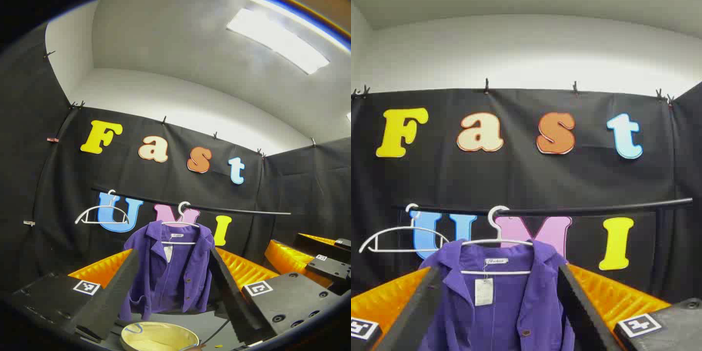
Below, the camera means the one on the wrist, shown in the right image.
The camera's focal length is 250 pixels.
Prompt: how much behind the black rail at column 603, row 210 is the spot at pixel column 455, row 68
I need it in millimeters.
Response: 1124 mm

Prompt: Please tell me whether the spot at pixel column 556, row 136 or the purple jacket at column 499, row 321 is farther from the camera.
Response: the spot at pixel column 556, row 136

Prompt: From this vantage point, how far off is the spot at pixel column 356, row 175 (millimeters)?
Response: 1033 mm

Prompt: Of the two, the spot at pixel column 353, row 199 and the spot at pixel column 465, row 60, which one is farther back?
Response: the spot at pixel column 465, row 60

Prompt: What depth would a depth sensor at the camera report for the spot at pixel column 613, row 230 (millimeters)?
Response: 1091 mm

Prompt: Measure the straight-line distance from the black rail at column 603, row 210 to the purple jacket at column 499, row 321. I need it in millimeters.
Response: 421 mm

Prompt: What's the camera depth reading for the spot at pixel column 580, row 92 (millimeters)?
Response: 1276 mm

